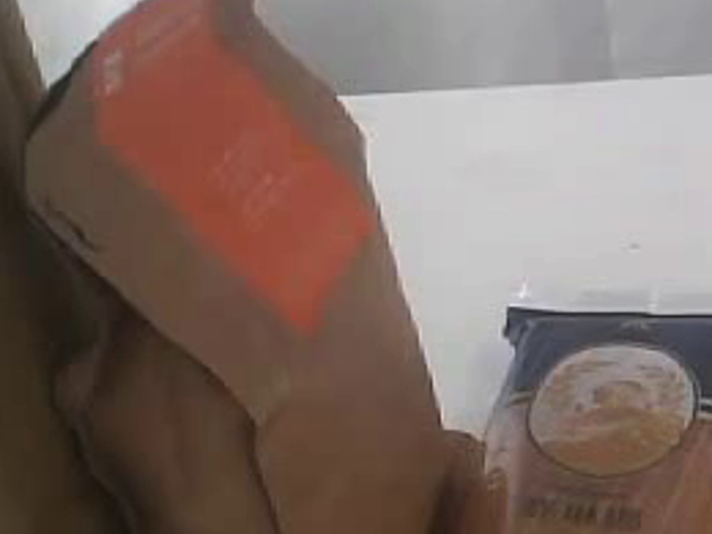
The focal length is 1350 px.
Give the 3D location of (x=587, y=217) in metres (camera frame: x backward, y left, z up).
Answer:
(-0.586, -0.101, 0.022)

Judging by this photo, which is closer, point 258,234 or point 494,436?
point 258,234

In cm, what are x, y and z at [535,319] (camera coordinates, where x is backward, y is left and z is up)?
(-48.9, -6.5, -1.9)

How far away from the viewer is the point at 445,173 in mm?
646

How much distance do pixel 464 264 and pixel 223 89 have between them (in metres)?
0.241

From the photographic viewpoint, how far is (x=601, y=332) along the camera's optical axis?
0.469m

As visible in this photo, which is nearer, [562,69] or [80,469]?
[80,469]

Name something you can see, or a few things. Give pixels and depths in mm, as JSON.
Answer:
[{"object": "spaghetti pack", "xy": [628, 469], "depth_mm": 395}]

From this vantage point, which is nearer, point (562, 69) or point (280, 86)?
point (280, 86)

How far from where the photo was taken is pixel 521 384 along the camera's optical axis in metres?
0.447

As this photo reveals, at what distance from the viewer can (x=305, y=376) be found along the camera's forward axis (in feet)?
1.100

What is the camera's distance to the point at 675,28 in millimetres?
784

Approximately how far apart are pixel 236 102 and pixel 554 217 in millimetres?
276

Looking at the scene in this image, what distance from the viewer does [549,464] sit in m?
0.403

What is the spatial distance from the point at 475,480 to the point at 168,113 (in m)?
0.154

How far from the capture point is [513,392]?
44.2 cm

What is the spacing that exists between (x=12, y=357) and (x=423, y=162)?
36.6cm

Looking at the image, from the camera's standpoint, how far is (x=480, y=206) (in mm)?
608
